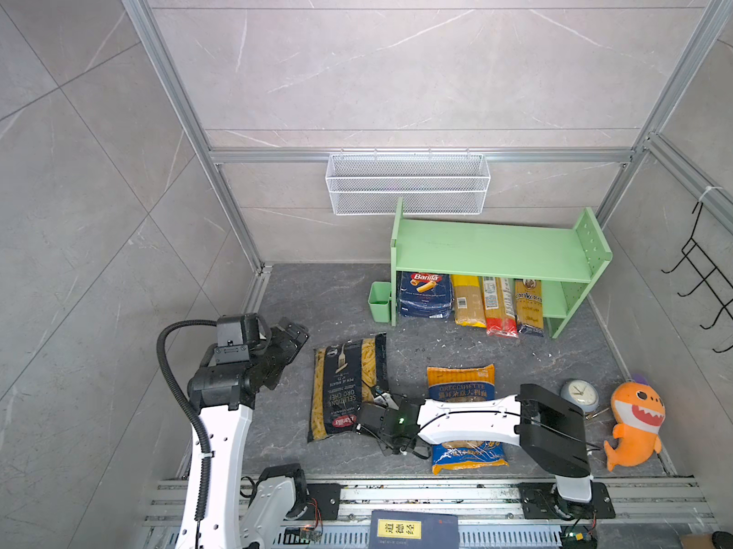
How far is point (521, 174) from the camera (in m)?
0.998
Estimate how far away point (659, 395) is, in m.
0.831
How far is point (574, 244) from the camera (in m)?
0.905
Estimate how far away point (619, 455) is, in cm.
77.7
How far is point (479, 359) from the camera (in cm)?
98.3
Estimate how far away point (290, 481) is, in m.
0.638
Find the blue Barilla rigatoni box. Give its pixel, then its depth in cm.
(427, 294), 90.0 cm
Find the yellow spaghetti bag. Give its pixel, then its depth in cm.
(467, 290), 95.5 cm
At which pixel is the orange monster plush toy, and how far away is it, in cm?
(638, 408), 80.1 cm
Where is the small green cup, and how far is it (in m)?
(379, 298), 1.090 m
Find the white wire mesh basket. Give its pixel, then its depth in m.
(431, 187), 0.900 m
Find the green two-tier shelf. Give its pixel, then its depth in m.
(552, 255), 0.921 m
